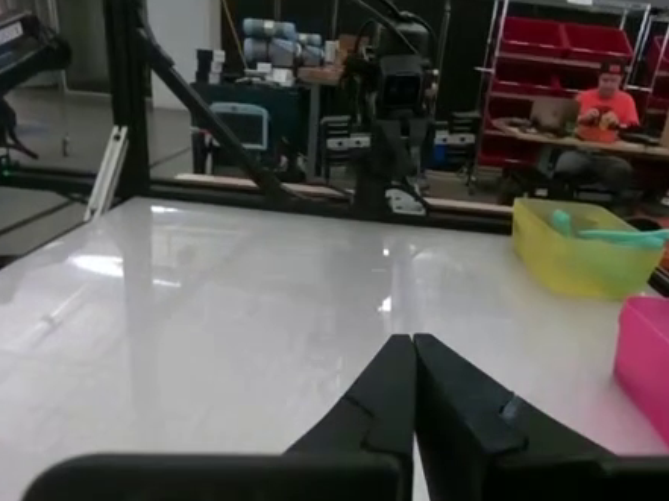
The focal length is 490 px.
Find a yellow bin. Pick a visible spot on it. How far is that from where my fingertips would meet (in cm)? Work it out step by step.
Where the fingertips would meet: at (409, 352), depth: about 10.9 cm
Yellow bin: at (580, 266), depth: about 54.2 cm
Forward = object depth - fingertip depth = 54.2 - 10.9 = 43.3 cm
Right of the fingertips: about 23.2 cm
Down from the fingertips: about -2.1 cm
Distance = sqrt(forward^2 + right^2 + down^2) = sqrt(43.3^2 + 23.2^2 + (-2.1)^2) = 49.2 cm
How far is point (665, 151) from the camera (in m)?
2.974
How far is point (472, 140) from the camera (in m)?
0.573
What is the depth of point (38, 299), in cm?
43.7
